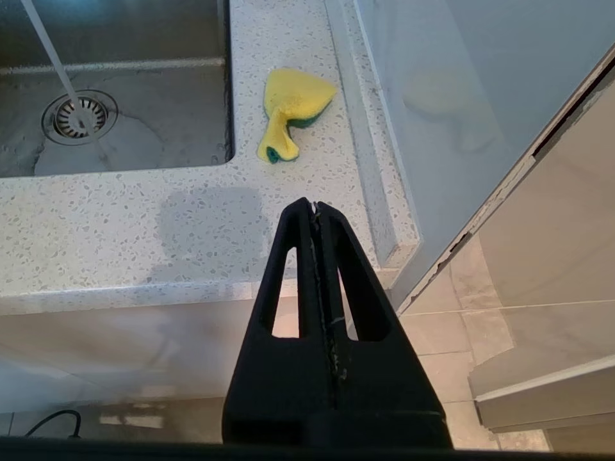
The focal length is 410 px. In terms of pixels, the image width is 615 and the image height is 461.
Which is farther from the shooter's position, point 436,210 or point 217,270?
point 217,270

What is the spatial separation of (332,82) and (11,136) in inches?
19.50

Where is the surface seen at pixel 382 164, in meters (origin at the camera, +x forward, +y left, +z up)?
(0.292, -0.051, 0.046)

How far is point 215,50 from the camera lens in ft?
2.126

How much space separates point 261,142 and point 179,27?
397mm

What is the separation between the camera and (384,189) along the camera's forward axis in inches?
11.15

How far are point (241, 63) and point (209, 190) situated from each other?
140mm

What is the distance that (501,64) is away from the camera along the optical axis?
170 millimetres

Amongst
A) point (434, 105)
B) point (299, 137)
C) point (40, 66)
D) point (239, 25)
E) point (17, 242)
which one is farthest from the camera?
point (40, 66)

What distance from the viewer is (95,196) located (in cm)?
30.9

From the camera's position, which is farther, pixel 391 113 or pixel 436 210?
pixel 391 113

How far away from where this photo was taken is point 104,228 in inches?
11.68

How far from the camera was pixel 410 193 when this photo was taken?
10.83 inches

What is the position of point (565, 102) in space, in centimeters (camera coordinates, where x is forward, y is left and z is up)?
(14.0, -8.4, 4.2)

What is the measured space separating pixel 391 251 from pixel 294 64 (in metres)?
0.212

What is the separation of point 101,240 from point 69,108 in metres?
0.421

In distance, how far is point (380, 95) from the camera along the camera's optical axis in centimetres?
31.3

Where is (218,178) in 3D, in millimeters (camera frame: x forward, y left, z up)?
(325, 73, 42)

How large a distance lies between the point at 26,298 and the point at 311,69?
11.91 inches

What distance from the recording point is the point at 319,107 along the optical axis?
1.067ft

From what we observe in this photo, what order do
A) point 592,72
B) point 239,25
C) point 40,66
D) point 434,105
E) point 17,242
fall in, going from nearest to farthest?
1. point 592,72
2. point 434,105
3. point 17,242
4. point 239,25
5. point 40,66

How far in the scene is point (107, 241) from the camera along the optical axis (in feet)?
0.958
